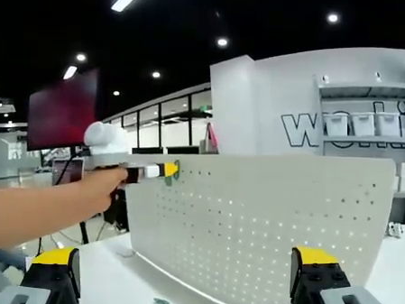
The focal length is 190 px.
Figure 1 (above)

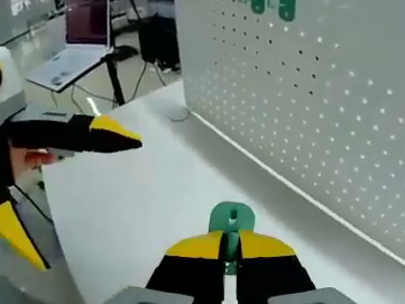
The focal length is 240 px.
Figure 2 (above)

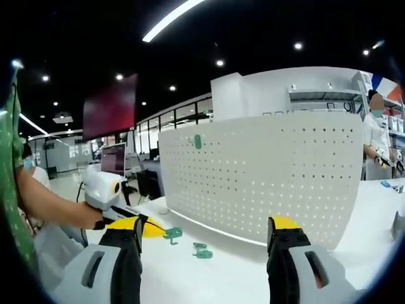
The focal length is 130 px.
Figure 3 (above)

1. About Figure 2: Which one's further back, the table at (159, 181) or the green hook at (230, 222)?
The table lies farther out.
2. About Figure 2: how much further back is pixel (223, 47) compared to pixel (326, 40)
I'd say 0.16 m.
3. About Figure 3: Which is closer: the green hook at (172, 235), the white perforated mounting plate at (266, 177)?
It looks like the green hook is nearer.
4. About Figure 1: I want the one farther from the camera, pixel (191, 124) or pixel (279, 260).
My answer is pixel (191, 124).
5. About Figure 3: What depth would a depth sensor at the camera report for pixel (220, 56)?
The depth is 2.40 m.
